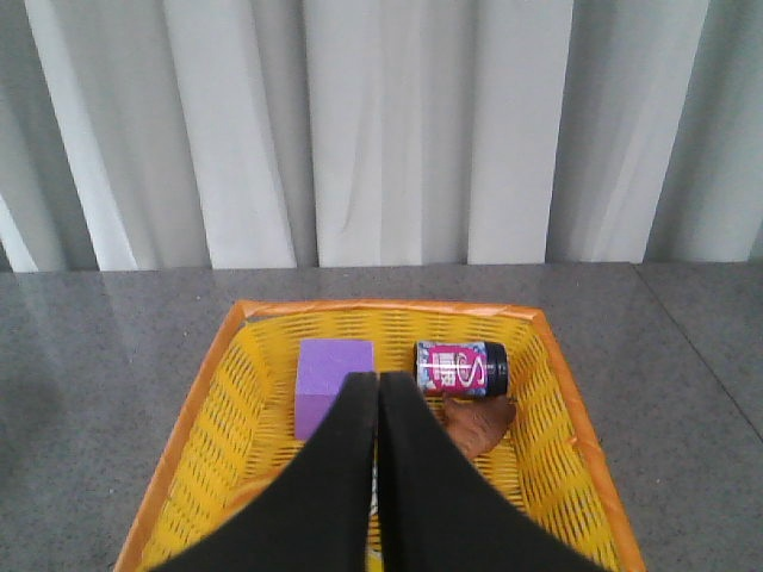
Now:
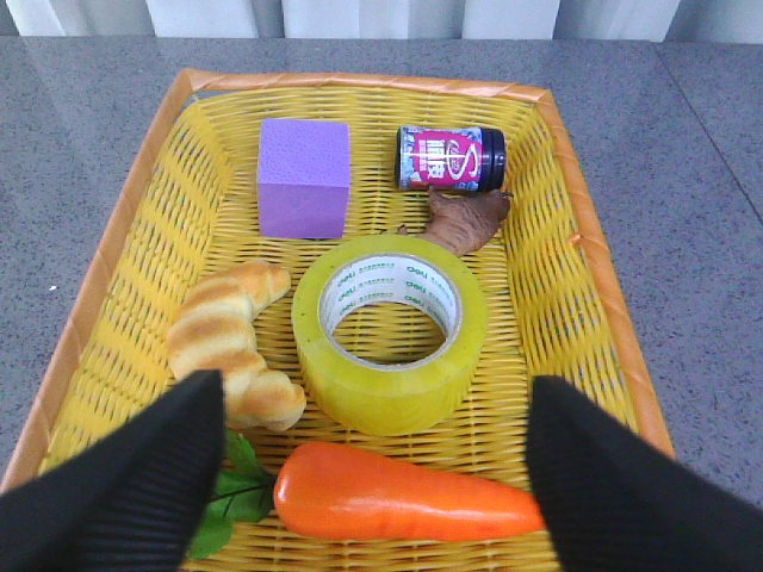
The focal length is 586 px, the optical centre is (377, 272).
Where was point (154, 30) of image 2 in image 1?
[211, 263]
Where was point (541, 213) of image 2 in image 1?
[543, 418]
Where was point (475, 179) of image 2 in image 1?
[482, 386]
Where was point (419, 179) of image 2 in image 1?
[433, 387]
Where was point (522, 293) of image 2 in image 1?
[532, 493]
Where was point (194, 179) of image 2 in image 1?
[241, 391]
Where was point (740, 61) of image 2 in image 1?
[712, 277]
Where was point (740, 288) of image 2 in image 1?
[737, 486]
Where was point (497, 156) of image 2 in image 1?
[501, 366]
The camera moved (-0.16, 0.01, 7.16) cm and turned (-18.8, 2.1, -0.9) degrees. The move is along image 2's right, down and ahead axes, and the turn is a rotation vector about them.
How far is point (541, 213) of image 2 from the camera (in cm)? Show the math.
Same point in image 1: (543, 418)
Lens distortion: small
With the camera's turn undone = (543, 418) rotated by (18.8, -2.1, 0.9) degrees = (515, 225)
Parallax in x = 515 − 541 = -26 px
Pixels from centre = 515 − 377 = 138 px
Depth = (focal length × move right − pixels from centre × move ahead) ÷ parallax = (586 × (-0.16) − 138 × 7.16) ÷ (-26) = (-93.76 − 988.08) ÷ (-26) = -1081.84 ÷ (-26) = 41.6 cm
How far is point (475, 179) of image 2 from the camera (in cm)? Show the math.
Same point in image 1: (482, 386)
Lens distortion: small
With the camera's turn undone = (482, 386) rotated by (18.8, -2.1, 0.9) degrees = (459, 193)
Parallax in x = 459 − 475 = -16 px
Pixels from centre = 459 − 377 = 82 px
Depth = (focal length × move right − pixels from centre × move ahead) ÷ parallax = (586 × (-0.16) − 82 × 7.16) ÷ (-16) = (-93.76 − 587.12) ÷ (-16) = -680.88 ÷ (-16) = 42.6 cm
